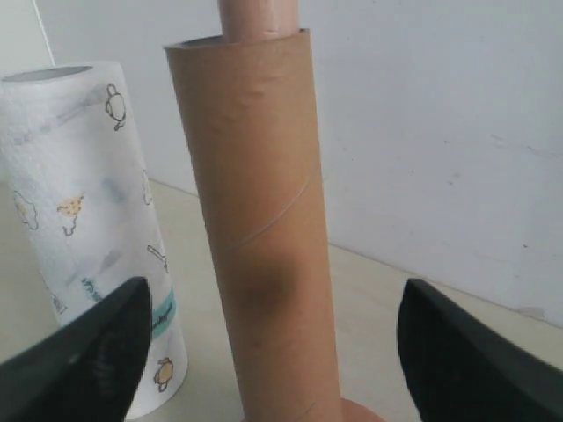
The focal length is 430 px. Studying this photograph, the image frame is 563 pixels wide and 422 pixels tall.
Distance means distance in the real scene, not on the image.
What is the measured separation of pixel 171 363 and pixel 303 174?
9.65 inches

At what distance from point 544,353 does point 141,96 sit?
587mm

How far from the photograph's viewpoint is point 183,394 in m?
0.343

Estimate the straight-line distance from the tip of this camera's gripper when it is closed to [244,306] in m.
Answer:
0.052

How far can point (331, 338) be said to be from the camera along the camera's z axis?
0.194 meters

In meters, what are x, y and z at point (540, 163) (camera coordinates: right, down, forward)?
(0.196, -0.022, 0.330)

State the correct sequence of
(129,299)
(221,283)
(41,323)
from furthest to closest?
(41,323) > (221,283) > (129,299)

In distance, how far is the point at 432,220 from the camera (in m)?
0.409

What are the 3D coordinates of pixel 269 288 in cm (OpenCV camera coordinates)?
(-0.4, 3.6, 16.2)

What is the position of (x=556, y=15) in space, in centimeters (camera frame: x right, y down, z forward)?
(18.2, -11.7, 28.7)

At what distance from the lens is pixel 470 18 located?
1.055ft

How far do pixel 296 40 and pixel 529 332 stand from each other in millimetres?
352

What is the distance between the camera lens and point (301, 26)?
417 mm

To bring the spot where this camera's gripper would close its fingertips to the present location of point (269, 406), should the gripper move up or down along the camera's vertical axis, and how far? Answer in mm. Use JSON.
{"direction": "down", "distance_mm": 63}

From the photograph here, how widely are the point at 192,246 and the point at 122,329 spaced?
45.1 centimetres

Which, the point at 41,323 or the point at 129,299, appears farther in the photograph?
the point at 41,323

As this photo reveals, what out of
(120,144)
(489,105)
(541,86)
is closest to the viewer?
(120,144)

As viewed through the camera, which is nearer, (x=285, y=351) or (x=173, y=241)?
(x=285, y=351)

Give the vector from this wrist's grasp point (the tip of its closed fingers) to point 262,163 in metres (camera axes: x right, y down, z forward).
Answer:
(-0.005, -0.041, 0.020)

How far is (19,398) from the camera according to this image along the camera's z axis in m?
0.062

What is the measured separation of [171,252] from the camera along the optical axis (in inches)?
20.86

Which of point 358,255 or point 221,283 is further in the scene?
point 358,255

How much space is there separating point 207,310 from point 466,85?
30.8 centimetres

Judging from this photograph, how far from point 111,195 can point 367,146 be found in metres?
0.249

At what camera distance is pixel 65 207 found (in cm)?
25.6

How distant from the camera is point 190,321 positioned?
41.7cm

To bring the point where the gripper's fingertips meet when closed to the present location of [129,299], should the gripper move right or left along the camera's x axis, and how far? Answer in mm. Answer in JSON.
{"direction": "left", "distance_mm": 34}
